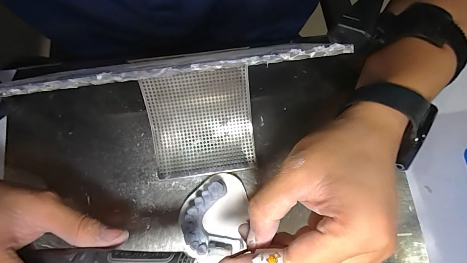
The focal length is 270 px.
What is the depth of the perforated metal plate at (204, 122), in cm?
26.0
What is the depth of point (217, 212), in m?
0.23
